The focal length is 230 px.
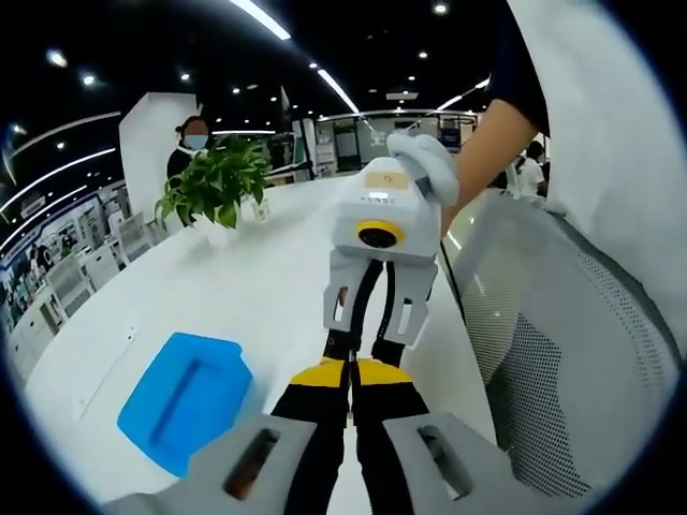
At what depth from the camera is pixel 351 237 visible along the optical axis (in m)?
0.140

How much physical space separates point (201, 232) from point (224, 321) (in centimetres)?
72.8

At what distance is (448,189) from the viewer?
0.121 m

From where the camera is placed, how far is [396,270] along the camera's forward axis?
0.543ft

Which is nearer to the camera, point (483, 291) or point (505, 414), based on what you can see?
point (505, 414)

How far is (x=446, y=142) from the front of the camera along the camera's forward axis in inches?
193.74

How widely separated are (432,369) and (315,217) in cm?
65.5

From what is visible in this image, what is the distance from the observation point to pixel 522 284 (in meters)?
0.222

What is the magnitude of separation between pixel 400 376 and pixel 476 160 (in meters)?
0.228

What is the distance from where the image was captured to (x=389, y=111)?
4747mm

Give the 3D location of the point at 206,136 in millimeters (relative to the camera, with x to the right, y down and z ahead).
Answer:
(-973, -841, 1169)

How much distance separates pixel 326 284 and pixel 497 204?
31.0 centimetres

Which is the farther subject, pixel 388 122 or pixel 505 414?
pixel 388 122

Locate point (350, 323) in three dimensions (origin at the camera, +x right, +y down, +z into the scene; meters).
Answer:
(0.002, 0.047, 0.162)

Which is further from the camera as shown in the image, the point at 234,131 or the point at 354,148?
the point at 354,148

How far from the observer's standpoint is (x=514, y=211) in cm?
24.6

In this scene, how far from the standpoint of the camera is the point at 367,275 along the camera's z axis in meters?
0.175
